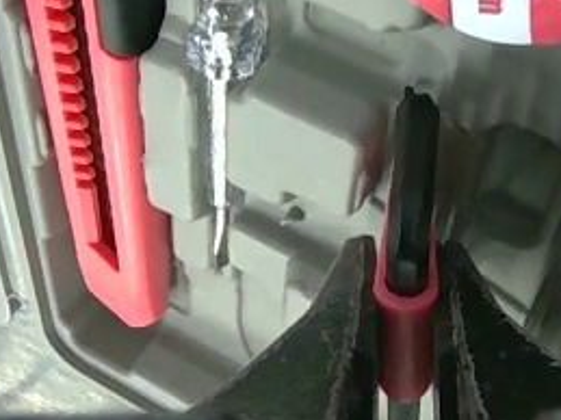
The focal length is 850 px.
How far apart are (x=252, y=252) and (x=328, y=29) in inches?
2.12

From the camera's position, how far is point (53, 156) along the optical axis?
0.193 meters

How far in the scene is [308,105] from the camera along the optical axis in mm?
139

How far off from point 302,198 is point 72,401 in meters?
0.207

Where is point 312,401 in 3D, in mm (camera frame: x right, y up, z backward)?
(3, -18, -82)

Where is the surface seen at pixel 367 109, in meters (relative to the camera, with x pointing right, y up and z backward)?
(0.014, 0.016, -0.137)

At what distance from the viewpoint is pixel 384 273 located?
0.120m

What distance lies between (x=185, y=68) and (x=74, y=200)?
0.059 m

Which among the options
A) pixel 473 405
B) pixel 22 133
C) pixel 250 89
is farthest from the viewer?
pixel 22 133

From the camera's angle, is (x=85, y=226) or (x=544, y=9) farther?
(x=85, y=226)

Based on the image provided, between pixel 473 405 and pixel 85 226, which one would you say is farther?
pixel 85 226

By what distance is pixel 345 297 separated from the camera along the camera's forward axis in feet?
0.370

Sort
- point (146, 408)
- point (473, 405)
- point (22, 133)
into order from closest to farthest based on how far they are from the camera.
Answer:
point (473, 405)
point (22, 133)
point (146, 408)

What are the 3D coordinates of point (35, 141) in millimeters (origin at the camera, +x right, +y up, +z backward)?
(-50, 15, -188)

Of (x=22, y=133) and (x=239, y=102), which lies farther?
(x=22, y=133)

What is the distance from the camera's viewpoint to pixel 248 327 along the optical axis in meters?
0.215

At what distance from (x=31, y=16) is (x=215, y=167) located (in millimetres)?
43

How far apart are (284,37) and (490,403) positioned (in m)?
0.082

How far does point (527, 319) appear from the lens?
138 mm

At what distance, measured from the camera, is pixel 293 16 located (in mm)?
140

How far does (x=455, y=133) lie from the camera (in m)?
0.138

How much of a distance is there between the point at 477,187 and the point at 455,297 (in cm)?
3.3

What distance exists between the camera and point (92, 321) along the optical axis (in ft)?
0.786
